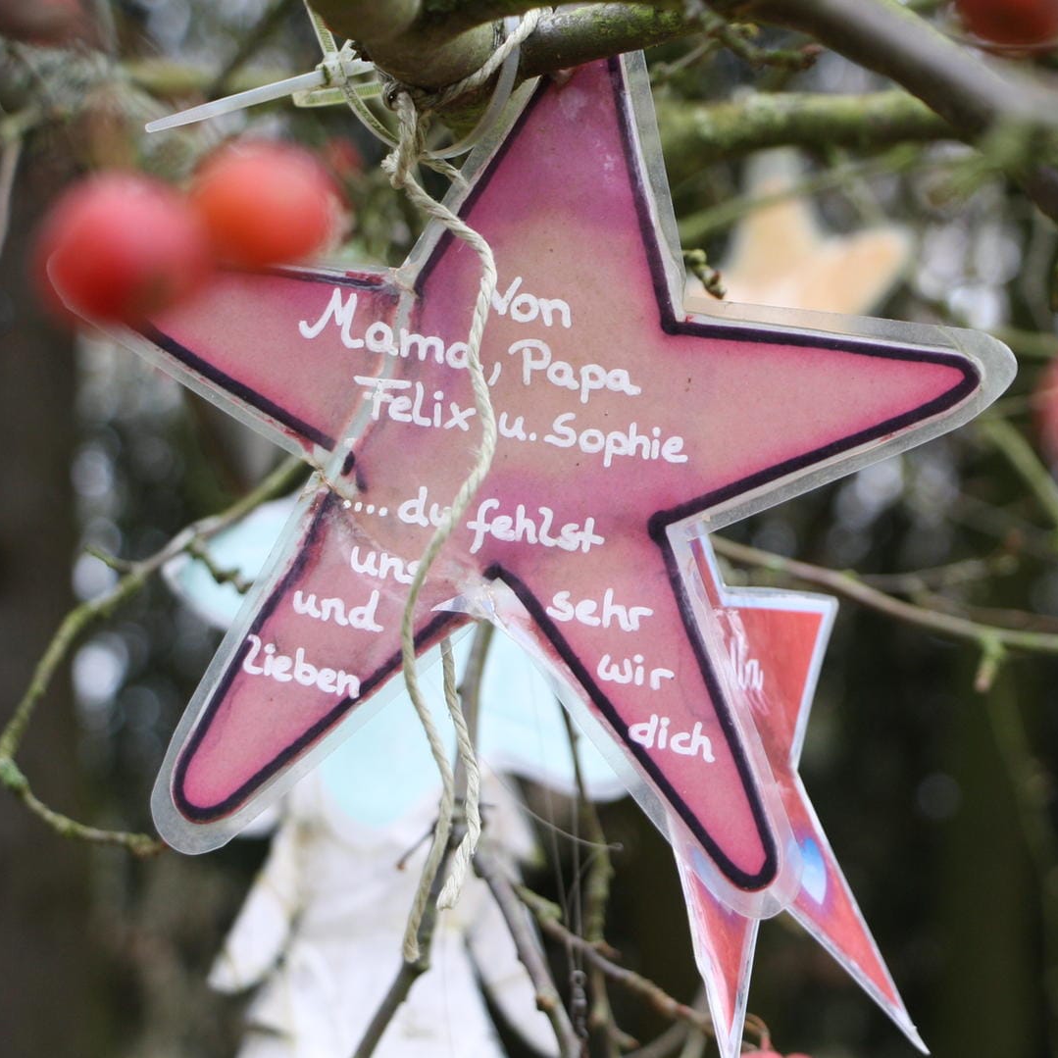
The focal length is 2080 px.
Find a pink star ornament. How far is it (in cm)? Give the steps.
Position in the image: (554, 484)
Opposite edges: (155, 793), (977, 333)
Size in pixels = √((977 - 155)² + (793 - 333)²) = 942 px
Physical size ≈ 14.4 cm
Depth = focal length · physical size / size in pixels = 2080 · 14.4 / 942 = 31.8 cm
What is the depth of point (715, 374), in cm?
32.1
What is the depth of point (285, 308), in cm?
32.0
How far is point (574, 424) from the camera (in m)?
0.319
